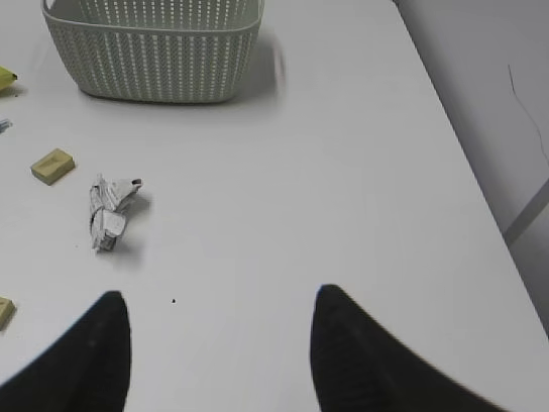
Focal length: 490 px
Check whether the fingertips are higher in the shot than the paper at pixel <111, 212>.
No.
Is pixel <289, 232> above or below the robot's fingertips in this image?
Above.
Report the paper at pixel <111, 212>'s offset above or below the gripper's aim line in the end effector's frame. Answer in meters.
Down 0.080 meters.
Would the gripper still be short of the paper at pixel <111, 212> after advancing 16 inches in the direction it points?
No.
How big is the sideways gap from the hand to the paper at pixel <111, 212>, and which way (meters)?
Left 0.083 meters.
